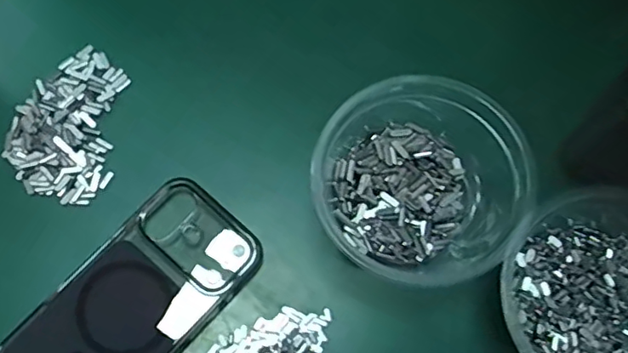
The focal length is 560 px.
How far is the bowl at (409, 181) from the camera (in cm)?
30.3
